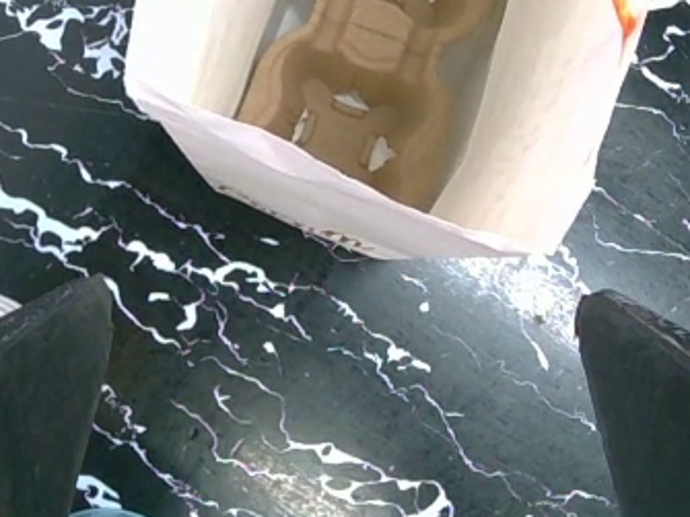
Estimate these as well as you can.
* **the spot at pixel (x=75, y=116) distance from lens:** 45.4 centimetres.
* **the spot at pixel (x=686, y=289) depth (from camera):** 47.0 centimetres.
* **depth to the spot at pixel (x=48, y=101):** 45.4 centimetres.
